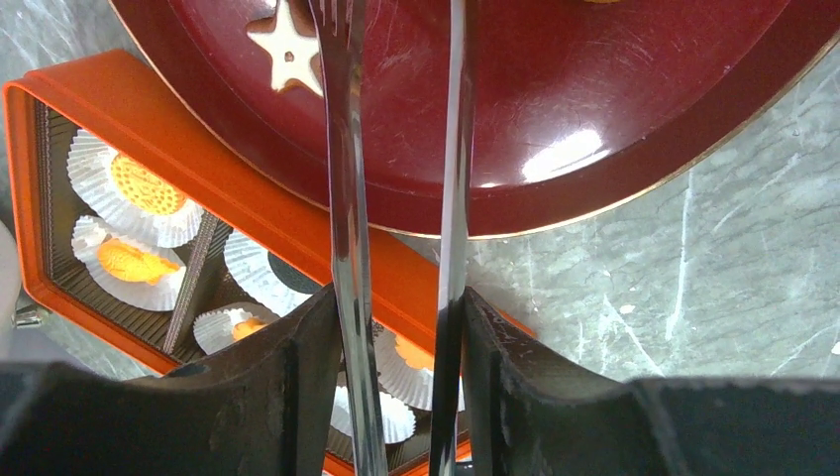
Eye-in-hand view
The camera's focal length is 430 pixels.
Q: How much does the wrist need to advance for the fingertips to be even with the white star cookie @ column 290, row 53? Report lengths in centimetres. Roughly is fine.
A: About 11 centimetres.
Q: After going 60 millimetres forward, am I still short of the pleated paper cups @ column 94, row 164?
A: Yes.
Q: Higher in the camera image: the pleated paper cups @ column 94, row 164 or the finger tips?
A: In the camera image, the pleated paper cups @ column 94, row 164 appears higher than the finger tips.
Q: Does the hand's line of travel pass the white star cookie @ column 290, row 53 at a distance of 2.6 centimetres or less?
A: No.
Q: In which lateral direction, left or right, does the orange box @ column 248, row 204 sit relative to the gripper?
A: The answer is left.
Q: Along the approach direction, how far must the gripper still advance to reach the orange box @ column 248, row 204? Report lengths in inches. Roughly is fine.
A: Something like 3 inches.
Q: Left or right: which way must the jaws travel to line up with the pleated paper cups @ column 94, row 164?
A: Left for the pleated paper cups @ column 94, row 164.
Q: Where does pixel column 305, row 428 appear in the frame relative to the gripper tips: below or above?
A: Pixel column 305, row 428 appears below the gripper tips in the frame.
